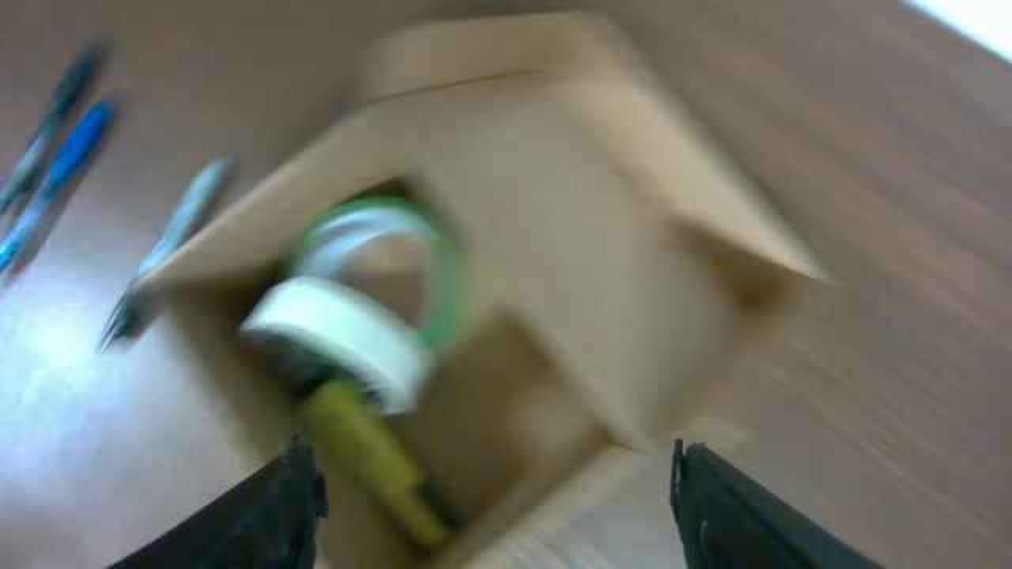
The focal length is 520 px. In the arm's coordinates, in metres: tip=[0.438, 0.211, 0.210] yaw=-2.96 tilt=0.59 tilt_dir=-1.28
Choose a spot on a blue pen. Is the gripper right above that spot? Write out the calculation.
Blue pen: pixel (86, 136)
Spot straight below the gripper: (527, 397)
Gap right in the picture ≈ -0.309 m
Gap up in the picture ≈ 0.174 m
Picture right, in the arm's axes = (cos(yaw), sin(yaw)) = (cos(-2.96), sin(-2.96)) = (-0.984, -0.181)
Picture up, in the arm's axes = (-sin(yaw), cos(yaw)) = (0.181, -0.984)
Move = gap right * picture right + gap up * picture up = -0.309 * (-0.984, -0.181) + 0.174 * (0.181, -0.984) = (0.336, -0.115) m
Target = tip + move = (0.438, 0.211) + (0.336, -0.115) = (0.774, 0.096) m
Length of the move = sqrt(0.336^2 + (-0.115)^2) = 0.355 m
Lined up (within 0.02 m)? 0.355 >= 0.02, so no
